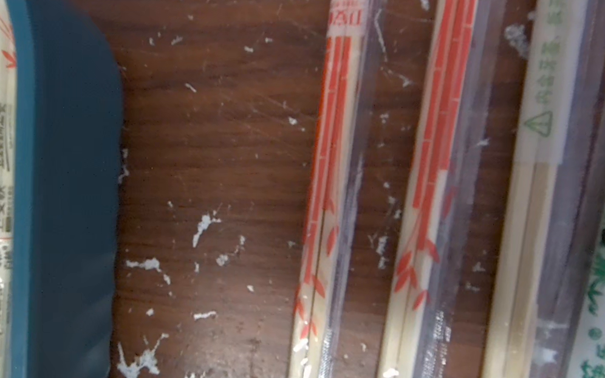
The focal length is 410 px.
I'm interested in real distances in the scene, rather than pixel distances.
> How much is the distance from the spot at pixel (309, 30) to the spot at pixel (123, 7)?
roughly 3.1 inches
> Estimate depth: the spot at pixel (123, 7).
roughly 6.4 inches
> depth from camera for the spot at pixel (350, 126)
roughly 6.1 inches
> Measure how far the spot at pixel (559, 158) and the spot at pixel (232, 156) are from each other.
roughly 4.2 inches
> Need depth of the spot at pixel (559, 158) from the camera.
roughly 5.9 inches
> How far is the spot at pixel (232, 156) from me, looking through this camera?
roughly 6.3 inches
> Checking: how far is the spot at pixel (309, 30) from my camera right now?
roughly 6.2 inches
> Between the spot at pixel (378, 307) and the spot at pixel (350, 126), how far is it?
roughly 2.4 inches
